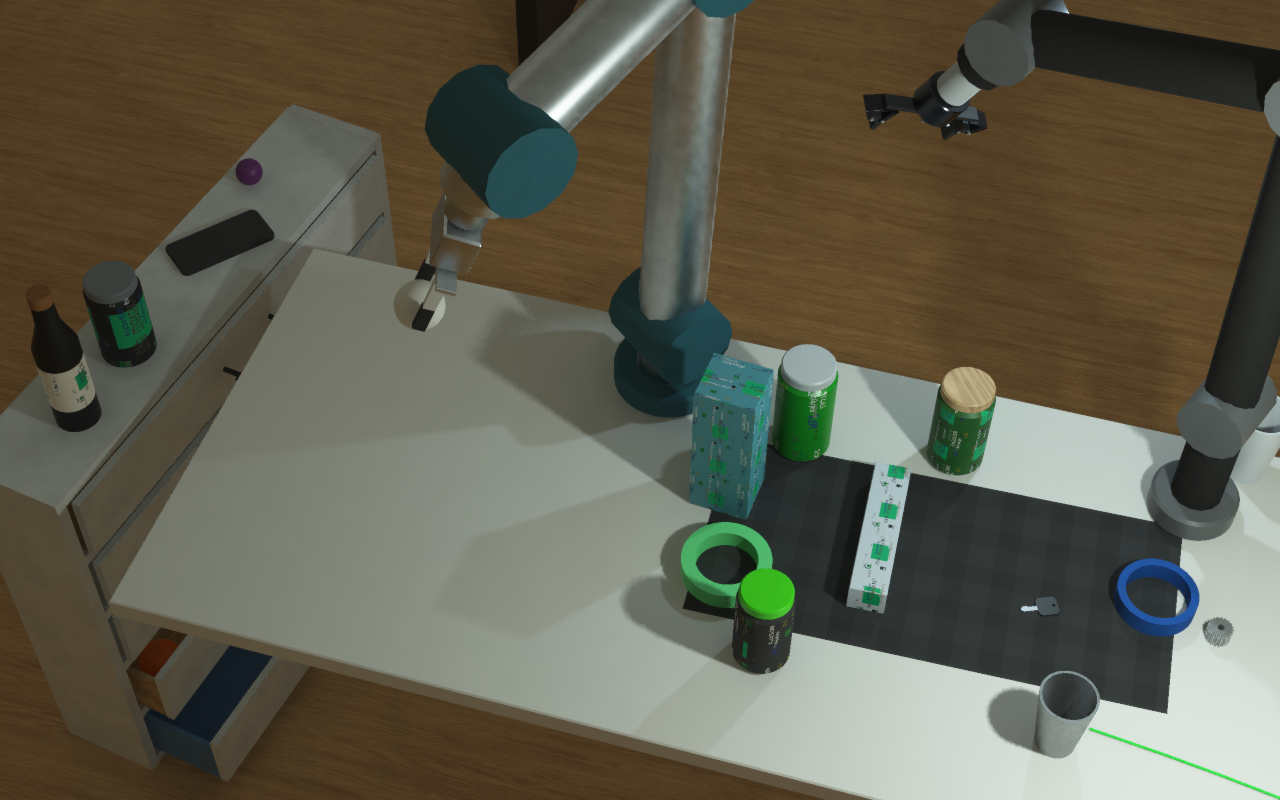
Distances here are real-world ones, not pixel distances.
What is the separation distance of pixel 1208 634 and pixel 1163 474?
0.221 metres

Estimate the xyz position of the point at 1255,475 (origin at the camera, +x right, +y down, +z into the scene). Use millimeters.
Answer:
(764, 94, 2332)

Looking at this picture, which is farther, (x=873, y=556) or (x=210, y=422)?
(x=210, y=422)

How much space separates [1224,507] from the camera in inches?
89.72

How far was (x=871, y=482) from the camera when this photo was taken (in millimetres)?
2296

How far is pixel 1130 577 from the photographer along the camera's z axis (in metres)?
2.236

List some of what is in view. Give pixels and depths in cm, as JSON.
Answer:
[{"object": "ball", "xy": [413, 302], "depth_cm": 204.5}]

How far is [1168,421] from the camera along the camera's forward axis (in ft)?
11.033

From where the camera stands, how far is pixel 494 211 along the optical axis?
1867 millimetres

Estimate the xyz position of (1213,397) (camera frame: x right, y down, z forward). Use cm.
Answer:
(65.3, -0.3, 213.9)

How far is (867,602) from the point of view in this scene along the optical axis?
7.235 ft

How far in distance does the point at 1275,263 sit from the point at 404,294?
0.927 m

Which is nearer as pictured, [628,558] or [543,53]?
[543,53]

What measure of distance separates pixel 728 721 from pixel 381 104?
214.6 cm

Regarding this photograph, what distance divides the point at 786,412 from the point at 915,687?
0.375 meters

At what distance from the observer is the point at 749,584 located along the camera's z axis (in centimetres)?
209.0

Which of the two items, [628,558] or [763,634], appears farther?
[628,558]

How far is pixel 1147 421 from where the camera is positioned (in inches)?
132.38
